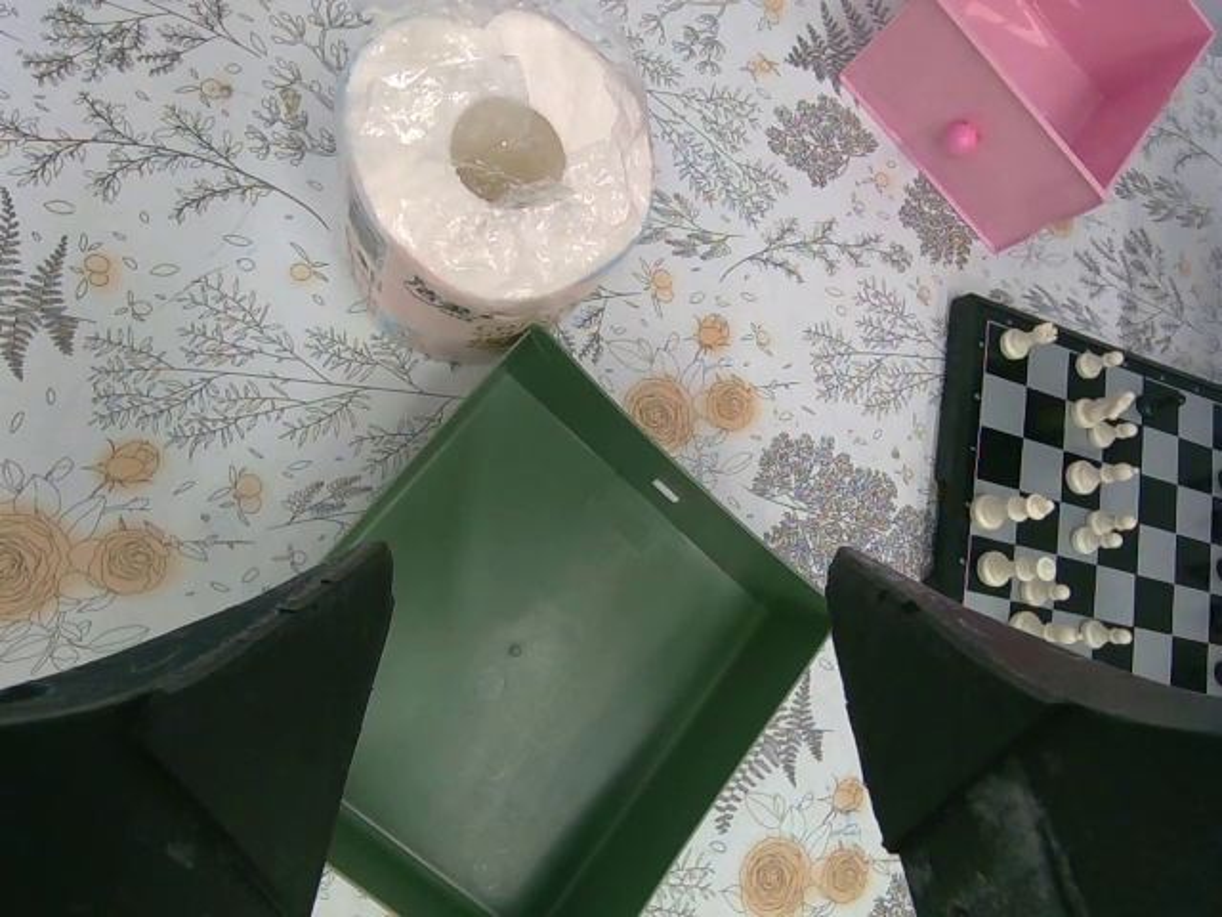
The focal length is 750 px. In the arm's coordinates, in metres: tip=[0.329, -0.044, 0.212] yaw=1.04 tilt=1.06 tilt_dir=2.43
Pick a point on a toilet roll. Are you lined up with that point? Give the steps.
Toilet roll: at (499, 153)
Spot straight below the gripper: (465, 576)
Offset right in the image ≈ -0.010 m (as if seen from straight overhead; perspective puts the point's pixel right of the landing spot)
Offset up in the image ≈ 0.142 m
Image right, in the arm's axes = (cos(yaw), sin(yaw)) = (cos(1.04), sin(1.04)) = (0.506, 0.862)
Image up, in the arm's axes = (-sin(yaw), cos(yaw)) = (-0.862, 0.506)
Move = offset right × image right + offset up × image up = -0.010 × (0.506, 0.862) + 0.142 × (-0.862, 0.506) = (-0.127, 0.063) m
Target = tip + move = (0.329, -0.044) + (-0.127, 0.063) = (0.202, 0.019) m
Distance to move = √((-0.127)² + 0.063²) = 0.142 m
Lined up (within 0.02 m)? 0.142 ≥ 0.02, so no
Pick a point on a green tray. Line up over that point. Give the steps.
Green tray: at (596, 644)
Spot straight below the gripper: (465, 576)
Offset right in the image ≈ 0.063 m
Offset up in the image ≈ -0.030 m
Image right, in the arm's axes = (cos(yaw), sin(yaw)) = (cos(1.04), sin(1.04)) = (0.506, 0.862)
Image up, in the arm's axes = (-sin(yaw), cos(yaw)) = (-0.862, 0.506)
Move = offset right × image right + offset up × image up = 0.063 × (0.506, 0.862) + (-0.030) × (-0.862, 0.506) = (0.058, 0.039) m
Target = tip + move = (0.329, -0.044) + (0.058, 0.039) = (0.387, -0.005) m
Distance to move = √(0.058² + 0.039²) = 0.070 m
Lined up to begin with (within 0.02 m)? 0.070 ≥ 0.02, so no
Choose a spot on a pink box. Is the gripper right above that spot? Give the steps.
Pink box: at (1020, 104)
Spot straight below the gripper: (465, 576)
Offset right in the image ≈ 0.263 m
Offset up in the image ≈ 0.249 m
Image right, in the arm's axes = (cos(yaw), sin(yaw)) = (cos(1.04), sin(1.04)) = (0.506, 0.862)
Image up, in the arm's axes = (-sin(yaw), cos(yaw)) = (-0.862, 0.506)
Move = offset right × image right + offset up × image up = 0.263 × (0.506, 0.862) + 0.249 × (-0.862, 0.506) = (-0.082, 0.353) m
Target = tip + move = (0.329, -0.044) + (-0.082, 0.353) = (0.247, 0.309) m
Distance to move = √((-0.082)² + 0.353²) = 0.362 m
Lined up (within 0.02 m)? 0.362 ≥ 0.02, so no
